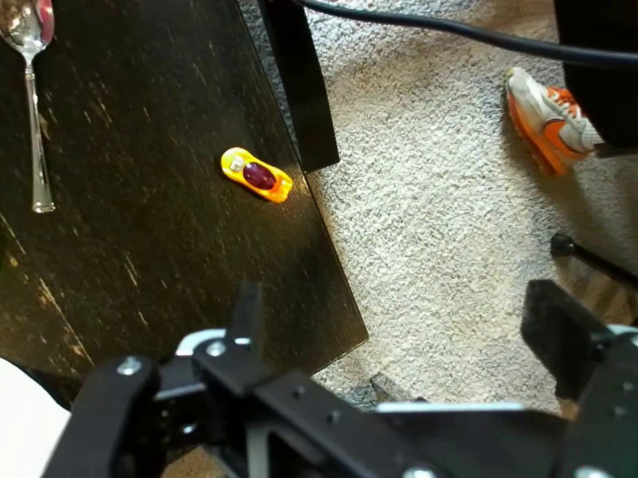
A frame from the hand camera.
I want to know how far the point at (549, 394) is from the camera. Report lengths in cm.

around 129.0 centimetres

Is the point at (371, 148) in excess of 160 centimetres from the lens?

no

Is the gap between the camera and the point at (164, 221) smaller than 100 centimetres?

yes

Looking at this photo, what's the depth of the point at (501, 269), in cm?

around 117.6 centimetres

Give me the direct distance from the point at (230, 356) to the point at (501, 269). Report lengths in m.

around 1.158 metres

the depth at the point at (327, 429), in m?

around 0.082 metres

